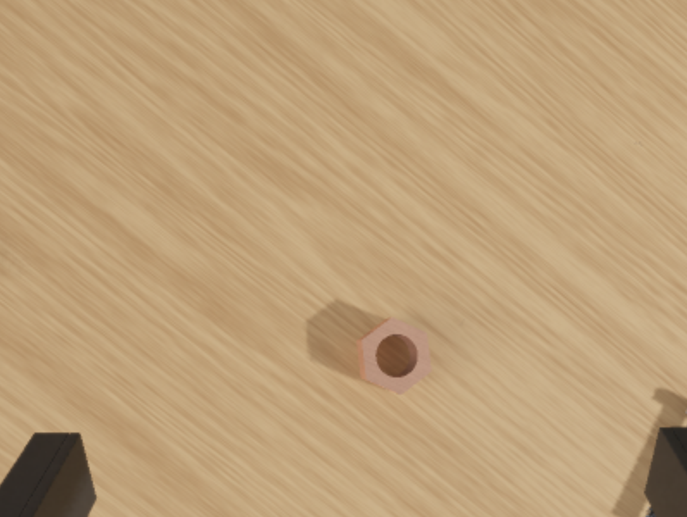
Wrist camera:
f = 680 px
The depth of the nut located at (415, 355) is 20 centimeters.
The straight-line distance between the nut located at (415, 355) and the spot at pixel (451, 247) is 4 centimeters.
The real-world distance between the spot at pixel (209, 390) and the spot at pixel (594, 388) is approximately 12 centimeters.
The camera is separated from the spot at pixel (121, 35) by 20 centimeters.
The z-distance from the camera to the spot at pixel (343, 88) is 21 centimeters.
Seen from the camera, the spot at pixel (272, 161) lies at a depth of 21 centimeters.
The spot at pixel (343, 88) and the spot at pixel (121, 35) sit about 7 centimeters from each other.
